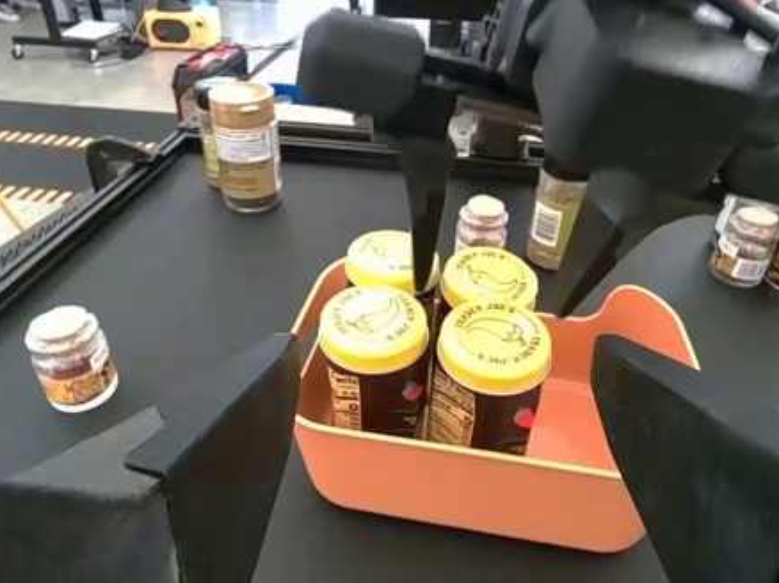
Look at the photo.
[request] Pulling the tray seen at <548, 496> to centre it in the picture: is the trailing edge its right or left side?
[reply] right
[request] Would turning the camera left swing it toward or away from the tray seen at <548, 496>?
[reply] away from
